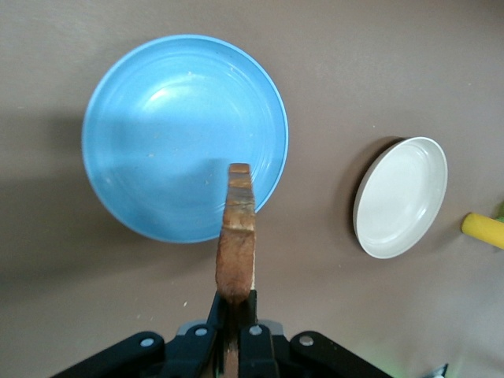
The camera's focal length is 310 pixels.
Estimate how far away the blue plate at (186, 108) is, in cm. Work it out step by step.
Physical span ≈ 20.3 cm
Opposite edges: (97, 193), (272, 81)
Span in pixels = √((272 − 97)² + (193 − 81)²) = 208 px
Depth = focal length × physical span / span in pixels = 310 × 20.3 / 208 = 30.3 cm
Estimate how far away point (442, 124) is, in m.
0.502
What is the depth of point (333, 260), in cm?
48.5
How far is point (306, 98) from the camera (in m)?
0.366
